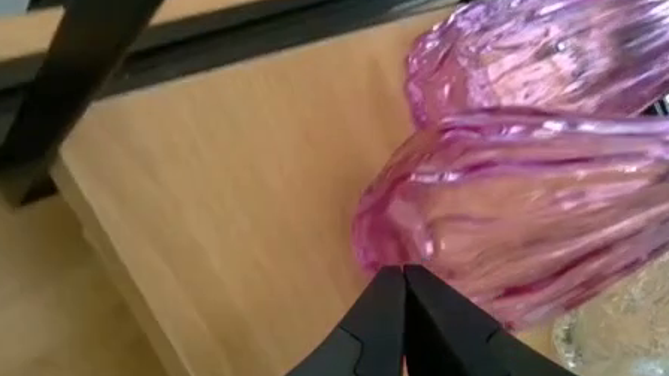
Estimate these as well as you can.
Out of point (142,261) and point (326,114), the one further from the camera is point (326,114).
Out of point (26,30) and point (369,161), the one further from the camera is point (369,161).
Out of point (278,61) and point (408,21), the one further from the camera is point (408,21).
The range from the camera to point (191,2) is 16.2 centimetres.
